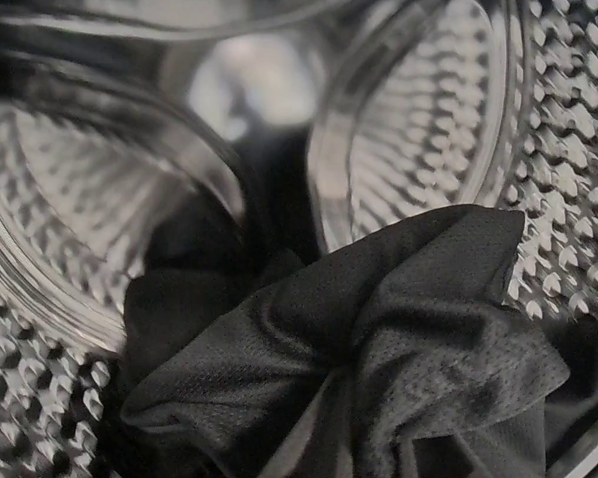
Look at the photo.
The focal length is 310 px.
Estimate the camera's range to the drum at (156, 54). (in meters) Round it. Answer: 0.15
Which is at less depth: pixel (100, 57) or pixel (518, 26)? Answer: pixel (100, 57)
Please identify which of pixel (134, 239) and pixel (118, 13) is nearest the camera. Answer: pixel (118, 13)
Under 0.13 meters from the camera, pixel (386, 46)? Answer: Nope
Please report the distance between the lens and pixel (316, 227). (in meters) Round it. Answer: 0.21
